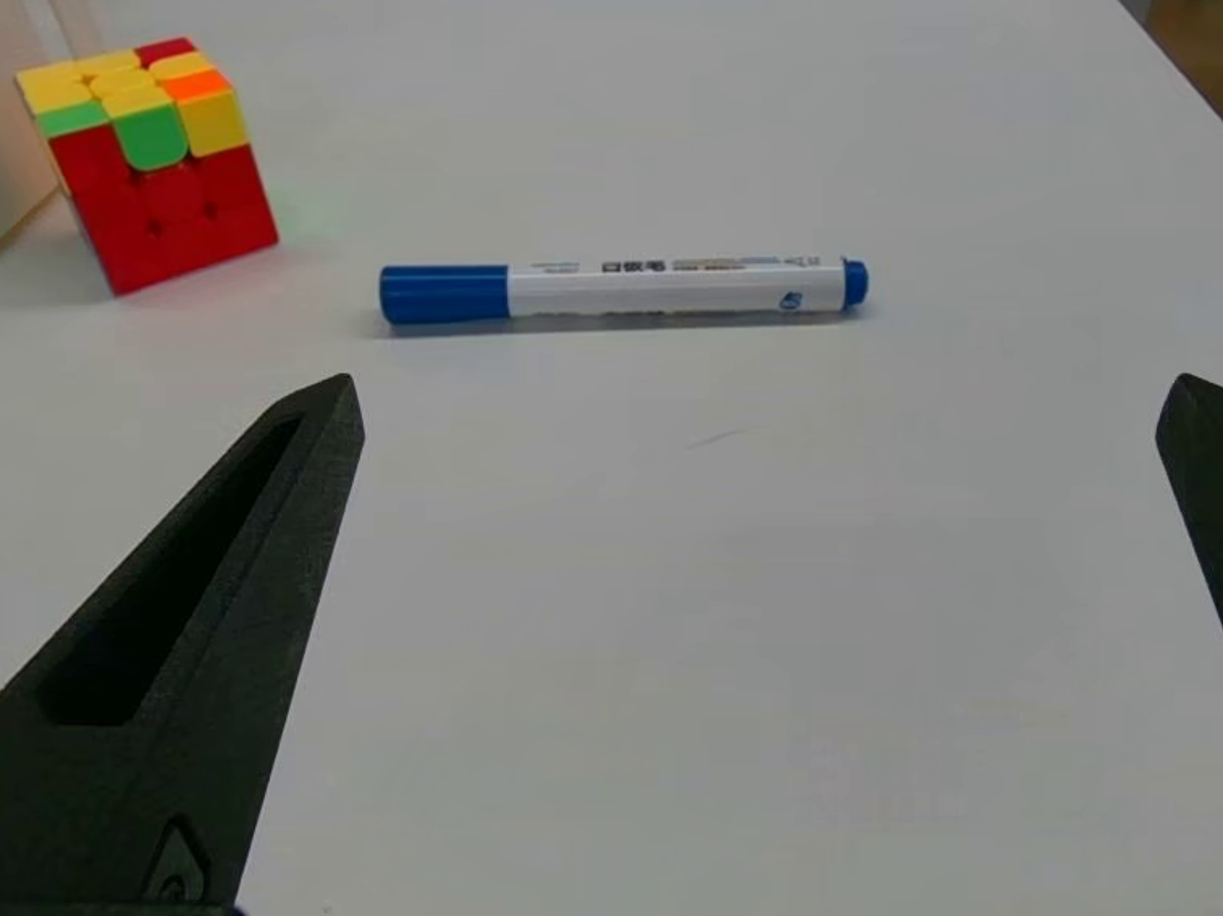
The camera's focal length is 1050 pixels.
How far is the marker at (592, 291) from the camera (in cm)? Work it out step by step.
Actual size ≈ 16.8 cm
Opposite edges: (378, 297), (866, 285)
Size in pixels = √((866 - 378)² + (297 - 285)²) = 488 px
Distance = focal length × actual size / size in pixels = 1050 × 16.8 / 488 = 36.1 cm
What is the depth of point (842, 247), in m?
0.40
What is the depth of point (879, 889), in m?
0.24
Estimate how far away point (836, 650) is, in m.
0.28
